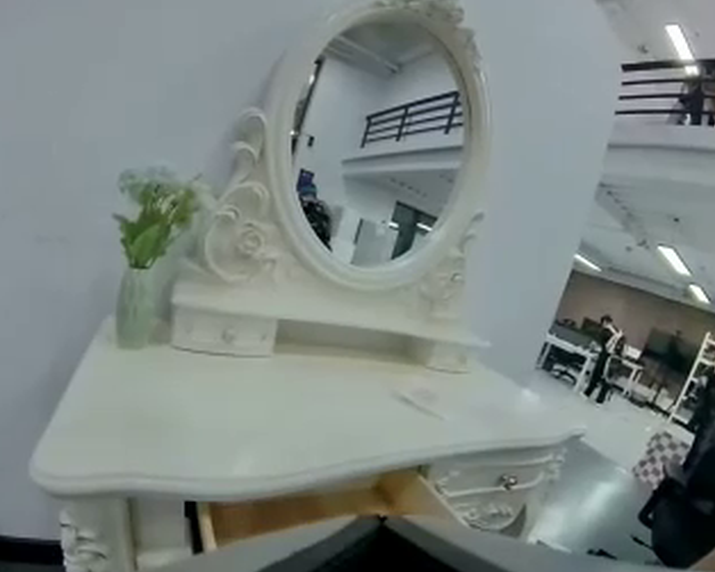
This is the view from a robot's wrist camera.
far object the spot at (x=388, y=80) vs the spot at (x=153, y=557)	the spot at (x=388, y=80)
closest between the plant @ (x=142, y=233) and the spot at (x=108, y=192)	the plant @ (x=142, y=233)
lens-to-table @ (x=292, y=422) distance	42.0 centimetres
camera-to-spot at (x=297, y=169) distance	67.9 centimetres
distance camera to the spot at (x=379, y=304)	82.1 centimetres
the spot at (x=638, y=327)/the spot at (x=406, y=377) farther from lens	the spot at (x=638, y=327)
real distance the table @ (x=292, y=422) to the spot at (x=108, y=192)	53.5 centimetres
